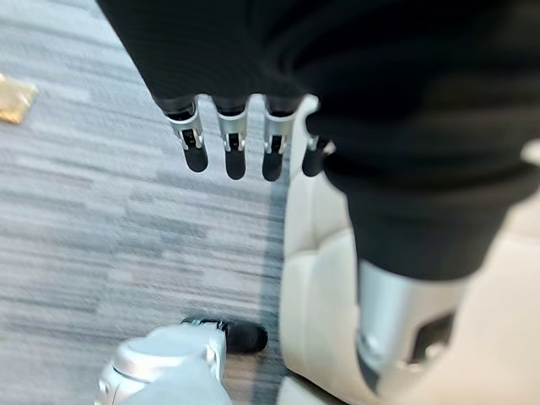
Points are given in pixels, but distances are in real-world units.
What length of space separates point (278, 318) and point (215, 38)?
62.0 cm

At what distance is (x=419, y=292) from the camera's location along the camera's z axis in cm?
7.5

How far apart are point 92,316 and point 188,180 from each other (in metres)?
0.35

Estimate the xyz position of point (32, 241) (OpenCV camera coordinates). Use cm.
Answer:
(-51.0, 5.1, 55.7)

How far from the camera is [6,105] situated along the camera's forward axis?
610 millimetres

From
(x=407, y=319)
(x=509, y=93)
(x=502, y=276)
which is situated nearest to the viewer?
(x=509, y=93)

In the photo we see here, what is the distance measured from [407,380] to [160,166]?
666 mm

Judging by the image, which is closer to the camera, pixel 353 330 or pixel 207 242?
pixel 353 330

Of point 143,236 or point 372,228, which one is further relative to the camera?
point 143,236

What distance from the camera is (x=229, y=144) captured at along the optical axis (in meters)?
0.19

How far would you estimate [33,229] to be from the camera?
0.56 metres

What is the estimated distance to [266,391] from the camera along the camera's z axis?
0.57 metres

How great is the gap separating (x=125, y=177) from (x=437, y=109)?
2.301ft

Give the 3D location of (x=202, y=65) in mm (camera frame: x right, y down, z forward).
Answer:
(-20, -43, 74)

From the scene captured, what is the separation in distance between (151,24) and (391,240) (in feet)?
0.26

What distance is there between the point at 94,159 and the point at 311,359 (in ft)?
2.08

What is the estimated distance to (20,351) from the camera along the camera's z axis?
511 millimetres

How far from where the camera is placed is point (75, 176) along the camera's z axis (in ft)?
1.99

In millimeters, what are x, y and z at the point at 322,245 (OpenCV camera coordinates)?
(80, 48, 446)

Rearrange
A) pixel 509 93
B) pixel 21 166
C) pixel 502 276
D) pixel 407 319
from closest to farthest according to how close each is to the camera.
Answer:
pixel 509 93 < pixel 407 319 < pixel 502 276 < pixel 21 166

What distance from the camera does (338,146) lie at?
0.06 meters

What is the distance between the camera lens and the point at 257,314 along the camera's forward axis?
61.1 cm

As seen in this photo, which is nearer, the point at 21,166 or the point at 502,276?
the point at 502,276
